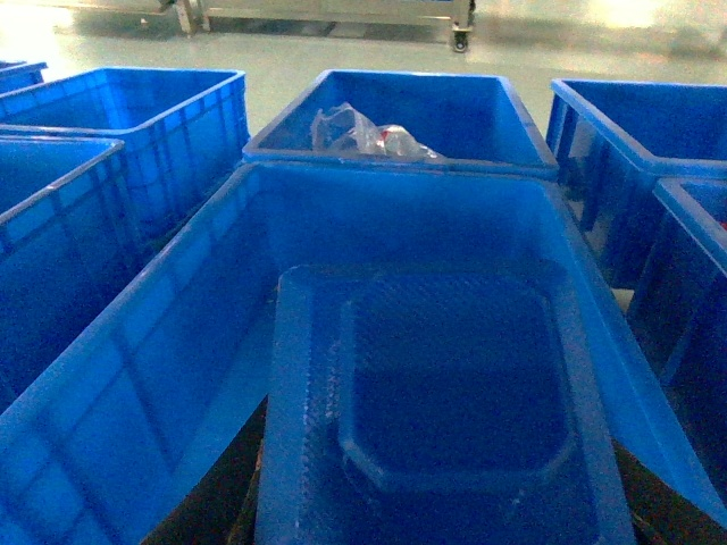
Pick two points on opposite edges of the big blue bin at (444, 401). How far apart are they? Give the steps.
Real size ≈ 4.6 cm
Edges: (268, 401), (599, 401)
Apparent size = 599 - 268 = 331 px
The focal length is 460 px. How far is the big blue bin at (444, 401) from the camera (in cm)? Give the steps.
Distance from the camera = focal length * real size / apparent size = 460 * 4.6 / 331 = 6.4 cm
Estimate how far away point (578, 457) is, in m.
0.061
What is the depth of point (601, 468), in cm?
6.1
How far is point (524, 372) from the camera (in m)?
0.064
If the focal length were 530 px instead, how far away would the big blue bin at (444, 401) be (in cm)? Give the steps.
Distance from the camera = focal length * real size / apparent size = 530 * 4.6 / 331 = 7.4 cm
